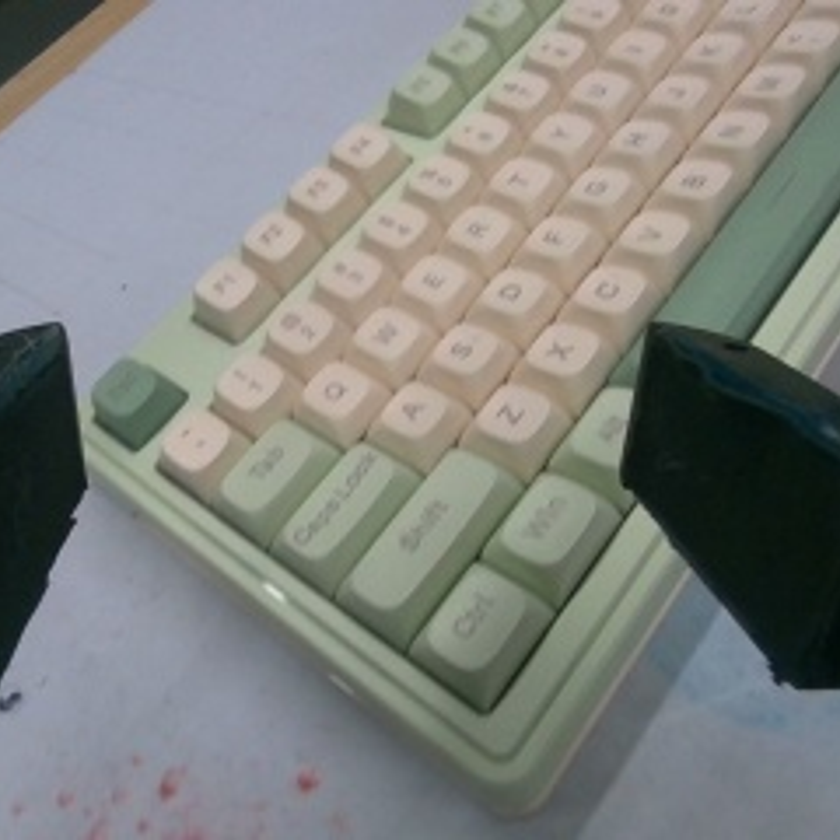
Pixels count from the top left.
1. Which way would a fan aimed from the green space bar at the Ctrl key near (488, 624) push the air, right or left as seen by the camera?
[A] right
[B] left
[B]
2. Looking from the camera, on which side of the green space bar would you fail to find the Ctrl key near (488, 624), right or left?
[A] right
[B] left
[A]
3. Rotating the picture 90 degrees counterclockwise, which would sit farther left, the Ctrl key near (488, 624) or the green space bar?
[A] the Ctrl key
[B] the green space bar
[B]
